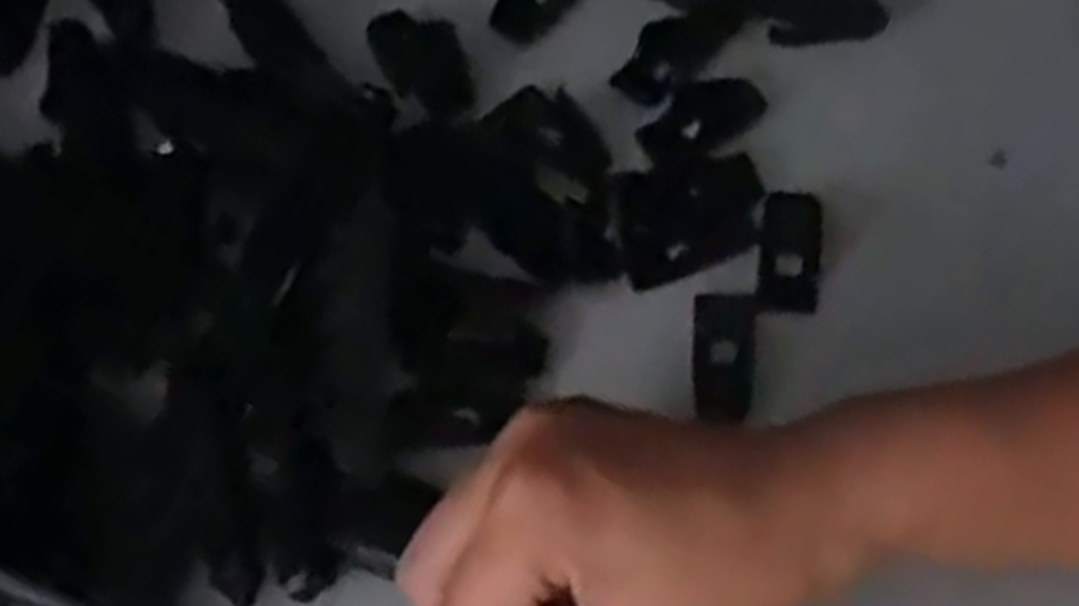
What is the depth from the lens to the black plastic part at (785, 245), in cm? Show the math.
Opposite edges: (793, 191), (786, 315)
True size across the view ≈ 3.8 cm
Size in pixels = √((793 - 786)² + (315 - 191)²) = 124 px
Focal length ≈ 1360 px
Depth = focal length × true size / size in pixels = 1360 × 3.8 / 124 = 41.7 cm
